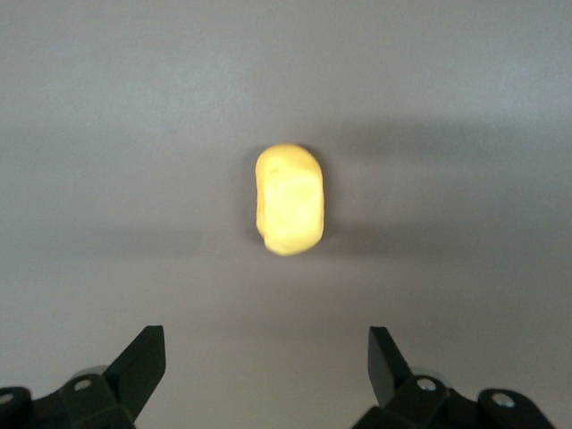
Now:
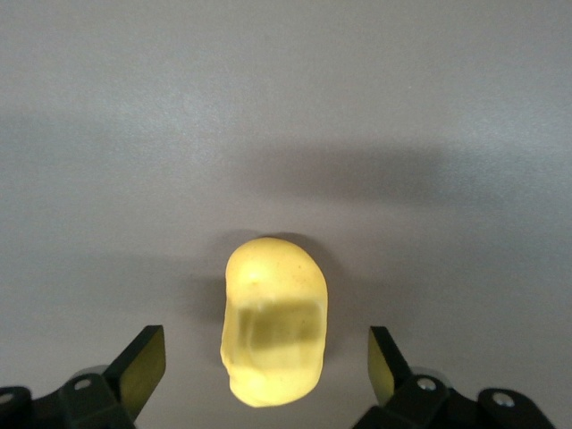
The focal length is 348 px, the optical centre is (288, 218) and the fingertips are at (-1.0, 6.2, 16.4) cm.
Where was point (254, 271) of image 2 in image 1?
[274, 161]
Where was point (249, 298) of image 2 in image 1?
[273, 180]
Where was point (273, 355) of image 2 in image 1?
[290, 216]
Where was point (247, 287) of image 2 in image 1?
[270, 172]
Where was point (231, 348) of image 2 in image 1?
[263, 213]
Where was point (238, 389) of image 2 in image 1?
[269, 240]
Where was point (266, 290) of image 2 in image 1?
[286, 174]
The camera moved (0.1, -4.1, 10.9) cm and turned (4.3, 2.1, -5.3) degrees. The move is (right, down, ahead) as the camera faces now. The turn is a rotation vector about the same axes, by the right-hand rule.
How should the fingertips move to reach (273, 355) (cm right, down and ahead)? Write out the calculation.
Same point in image 1: (290, 216)
Lens distortion: small
Without the rotation = (290, 216) rotated by (-4.3, -2.1, 5.3) degrees = (276, 242)
Disparity in y = 242 − 355 = -113 px
Pixels from centre = 242 − 218 = 24 px
Depth = (focal length × move down − pixels from centre × move ahead) / disparity = (348 × (-4.1) − 24 × 10.9) / (-113) = (-1426.8 − 261.6) / (-113) = -1688.4 / (-113) = 14.9 cm
Right of the camera = (x − centre x) × depth / focal length = (273 − 288) × 14.9 / 348 = -0.6 cm
Down from the camera = (y − centre y) × depth / focal length = (355 − 218) × 14.9 / 348 = 5.9 cm
Offset = (right, down, depth) − fingertips = (-0.6, 5.9, 14.9) − (-1.0, 6.2, 16.4) = (0.4, -0.3, -1.5) cm
Is that point where the fingertips would close? yes
